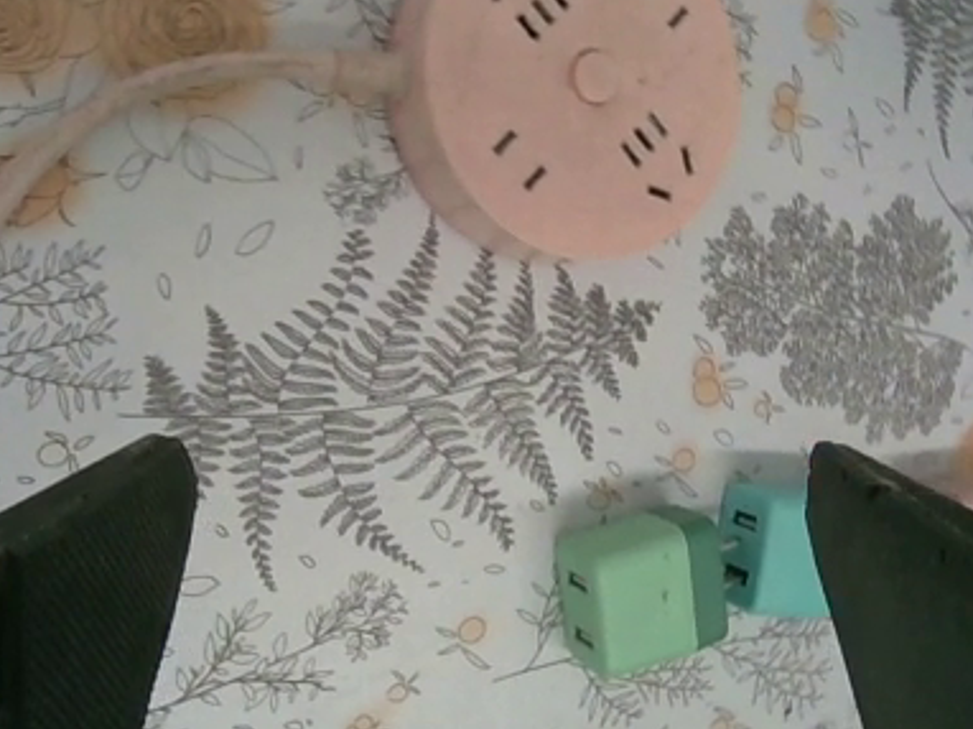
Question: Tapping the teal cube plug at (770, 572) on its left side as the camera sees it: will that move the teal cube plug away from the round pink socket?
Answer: Yes.

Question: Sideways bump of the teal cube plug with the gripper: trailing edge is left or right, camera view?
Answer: Left.

